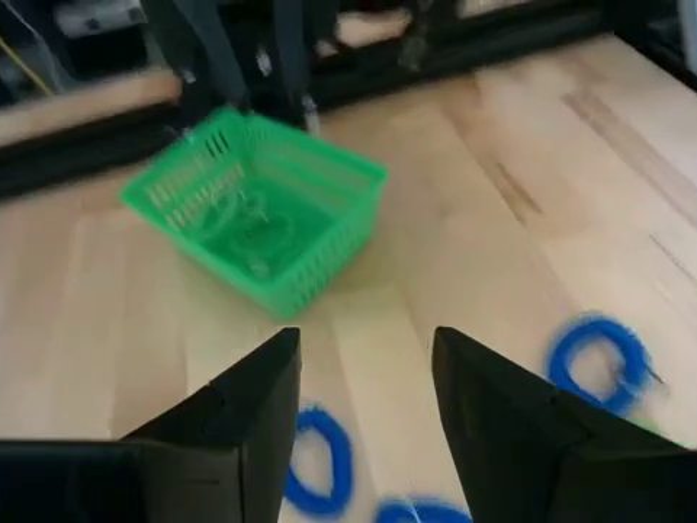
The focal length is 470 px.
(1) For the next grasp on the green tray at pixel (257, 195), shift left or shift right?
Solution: left
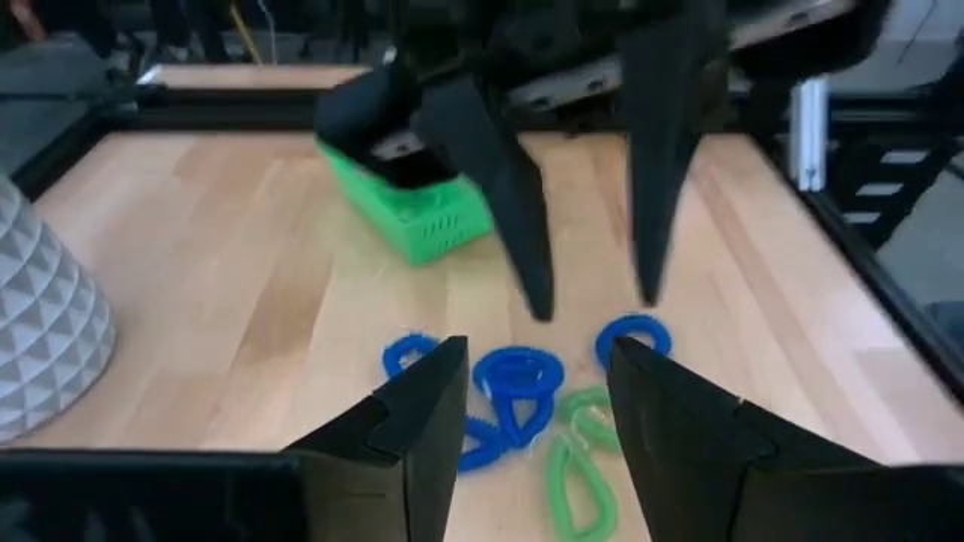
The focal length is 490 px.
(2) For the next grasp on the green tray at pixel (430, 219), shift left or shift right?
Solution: left
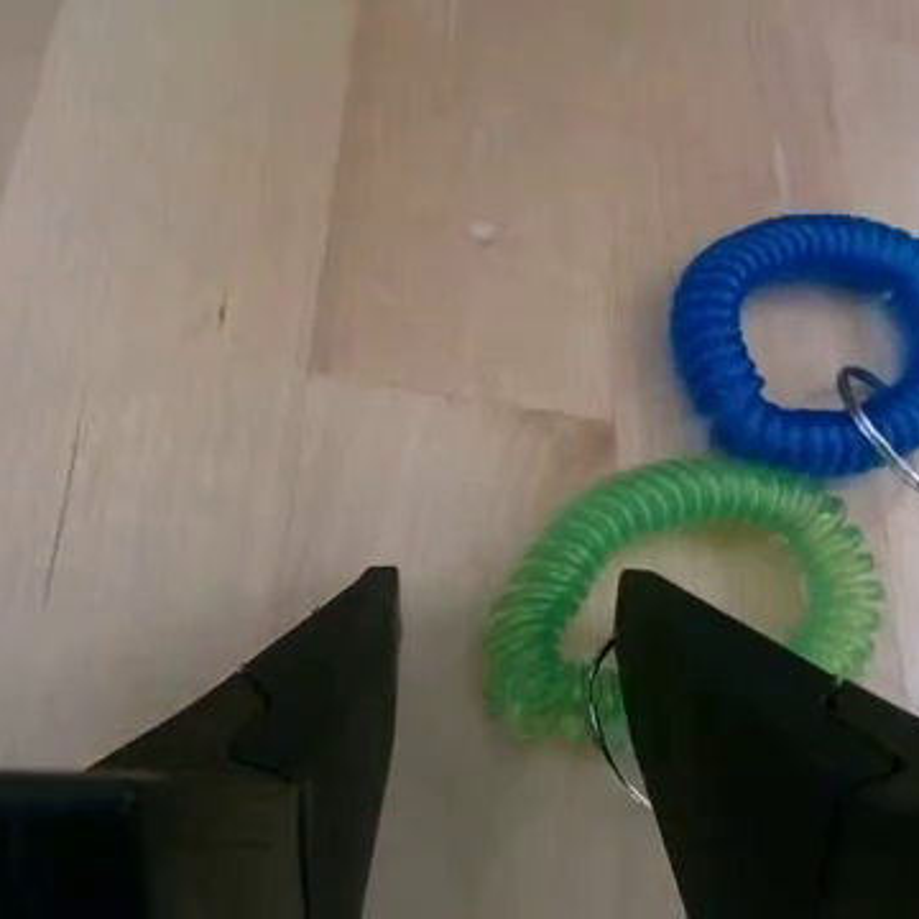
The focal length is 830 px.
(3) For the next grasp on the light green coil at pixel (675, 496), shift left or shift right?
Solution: right
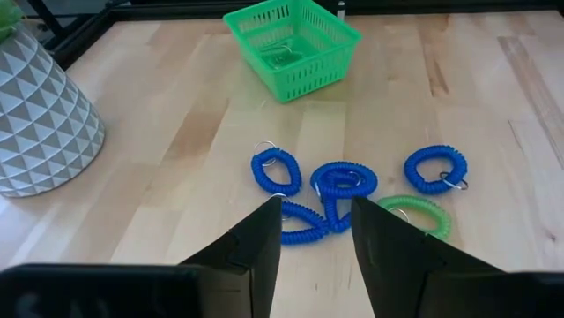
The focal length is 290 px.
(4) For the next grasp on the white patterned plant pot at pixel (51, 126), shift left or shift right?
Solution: left
